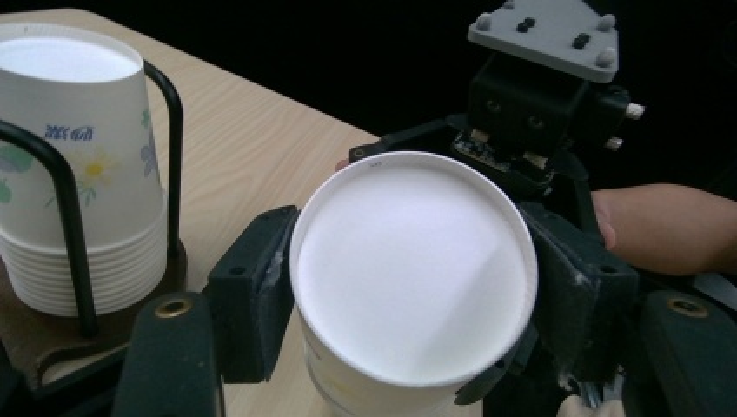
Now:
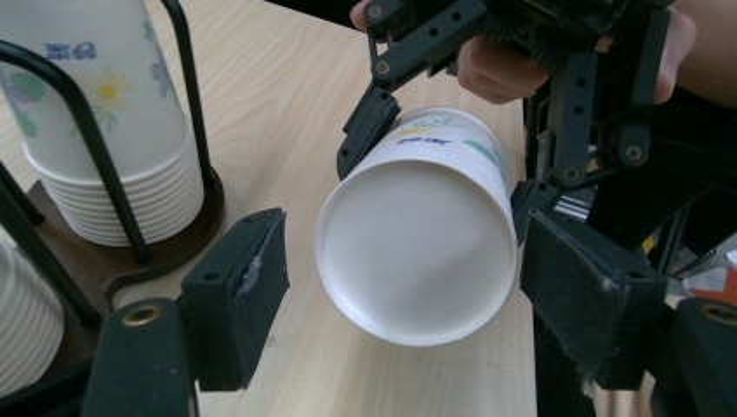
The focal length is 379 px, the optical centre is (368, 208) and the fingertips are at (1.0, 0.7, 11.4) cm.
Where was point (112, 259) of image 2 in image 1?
[54, 331]
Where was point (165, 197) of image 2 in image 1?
[128, 268]
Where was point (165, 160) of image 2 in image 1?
[136, 233]
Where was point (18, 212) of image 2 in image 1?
out of view
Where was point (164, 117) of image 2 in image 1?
[143, 193]
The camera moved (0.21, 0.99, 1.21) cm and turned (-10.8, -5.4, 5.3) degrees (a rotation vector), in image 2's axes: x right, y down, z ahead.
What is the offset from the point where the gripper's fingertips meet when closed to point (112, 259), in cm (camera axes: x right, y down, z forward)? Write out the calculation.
In image 1: (54, 331)
Lens distortion: small
Without the rotation = (54, 331) rotated by (10.8, 5.4, -5.3) degrees = (130, 274)
Parallax in x = 130 - 112 = 18 px
Pixels from centre = 130 - 368 = -238 px
Depth = (focal length * move right - pixels from centre * move ahead) / parallax = (379 * 0.21 - (-238) * 1.21) / 18 = (79.59 - (-287.98)) / 18 = 367.57 / 18 = 20.4 cm
Right of the camera: about -14.0 cm
Down from the camera: about 2.8 cm
Offset = (right, down, depth) - fingertips = (-14.0, 2.8, 20.4) - (1.0, 0.7, 11.4) = (-15.0, 2.1, 9.0) cm
Is that point where the fingertips would close? no
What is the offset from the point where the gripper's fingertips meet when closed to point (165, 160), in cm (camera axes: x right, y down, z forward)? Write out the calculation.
In image 1: (136, 233)
Lens distortion: small
Without the rotation = (136, 233) rotated by (10.8, 5.4, -5.3) degrees = (182, 181)
Parallax in y = 181 - 160 = 21 px
Pixels from centre = 181 - 208 = -27 px
Depth = (focal length * move down - pixels from centre * move ahead) / parallax = (379 * 0.99 - (-27) * 1.21) / 21 = (375.21 - (-32.67)) / 21 = 407.88 / 21 = 19.4 cm
Right of the camera = (x - centre x) * depth / focal length = (165 - 368) * 19.4 / 379 = -10.4 cm
Down from the camera = (y - centre y) * depth / focal length = (160 - 208) * 19.4 / 379 = -2.5 cm
Offset = (right, down, depth) - fingertips = (-10.4, -2.5, 19.4) - (1.0, 0.7, 11.4) = (-11.4, -3.2, 8.0) cm
Is that point where the fingertips would close? no
